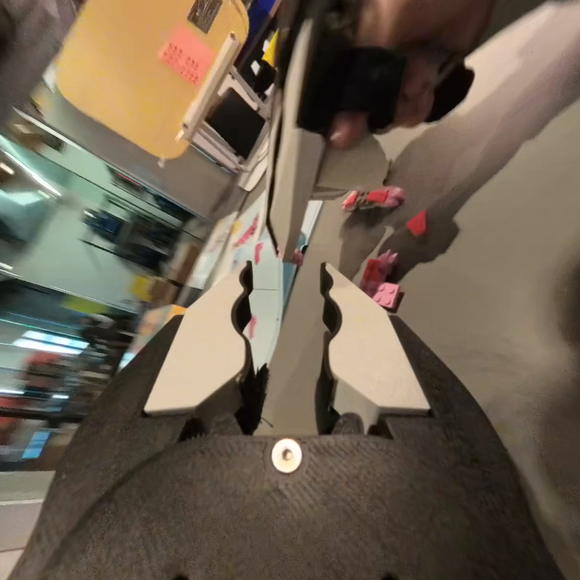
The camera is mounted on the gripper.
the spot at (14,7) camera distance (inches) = 99
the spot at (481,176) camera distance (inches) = 6
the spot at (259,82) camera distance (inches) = 105
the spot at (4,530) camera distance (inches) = 81
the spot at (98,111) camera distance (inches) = 18
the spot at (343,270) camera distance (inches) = 9
